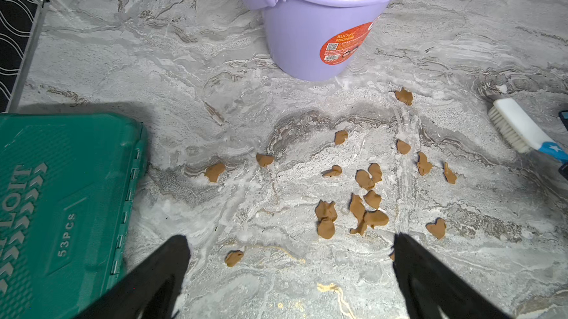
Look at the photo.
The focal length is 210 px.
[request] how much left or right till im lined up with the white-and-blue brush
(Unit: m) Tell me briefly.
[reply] About 0.353 m to the right.
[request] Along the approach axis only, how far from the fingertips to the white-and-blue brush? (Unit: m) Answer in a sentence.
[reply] That'd be 0.219 m.
